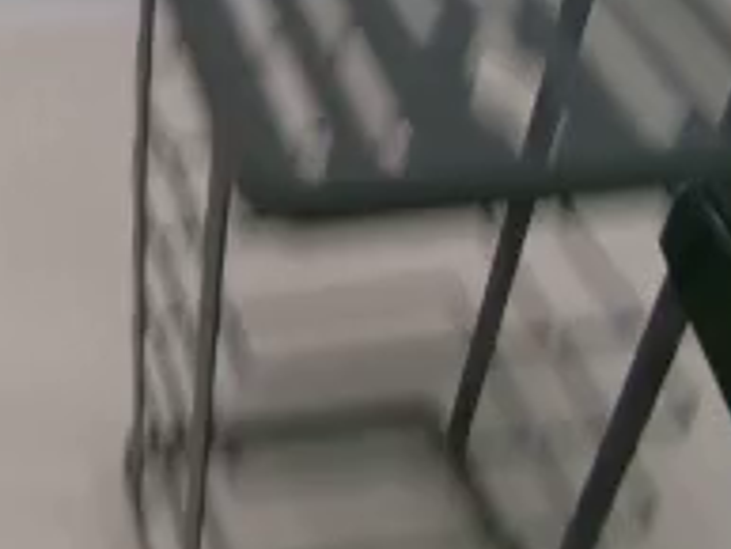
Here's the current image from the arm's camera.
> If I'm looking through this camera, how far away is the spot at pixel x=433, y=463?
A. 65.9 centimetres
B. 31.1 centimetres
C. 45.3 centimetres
C. 45.3 centimetres
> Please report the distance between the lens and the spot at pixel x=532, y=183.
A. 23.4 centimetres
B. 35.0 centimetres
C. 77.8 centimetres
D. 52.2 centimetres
A. 23.4 centimetres
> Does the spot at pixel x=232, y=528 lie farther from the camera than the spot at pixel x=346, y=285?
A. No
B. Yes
A. No
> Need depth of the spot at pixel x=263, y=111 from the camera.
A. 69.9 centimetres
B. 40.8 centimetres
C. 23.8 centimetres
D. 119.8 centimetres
C. 23.8 centimetres
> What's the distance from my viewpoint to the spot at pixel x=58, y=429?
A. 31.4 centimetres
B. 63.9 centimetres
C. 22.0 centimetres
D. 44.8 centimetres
D. 44.8 centimetres
